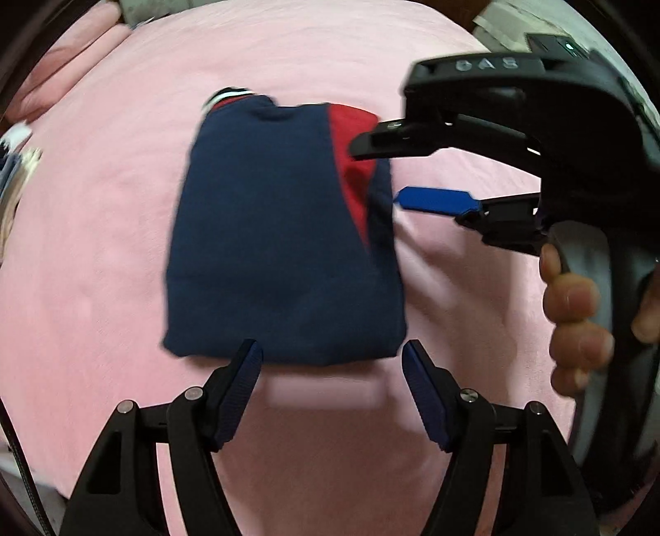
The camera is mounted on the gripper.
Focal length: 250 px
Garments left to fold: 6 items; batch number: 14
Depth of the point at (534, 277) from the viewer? 16.2 centimeters
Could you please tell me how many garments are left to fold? 6 items
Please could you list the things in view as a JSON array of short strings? ["folded navy and red garment", "pink cover", "black gripper jaws", "handheld black gripper device with a blue tip", "human hand", "folded pink fabric", "other fabric at the left edge"]
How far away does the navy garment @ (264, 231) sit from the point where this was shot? 13.7 centimeters
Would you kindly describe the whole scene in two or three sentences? A dark navy piece of clothing with a red section is folded on a pink, plush-looking surface. Two black gripper jaws reach in from the bottom edge, while a hand on the right holds another black gripper device with a blue tip. More folded fabric can be seen around the edges of the view.
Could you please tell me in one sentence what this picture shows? A folded navy and red garment lies on a soft pink cover, with black gripper jaws in the foreground and a hand holding a black gripper device on the right.
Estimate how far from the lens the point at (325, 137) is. 15.8 centimeters
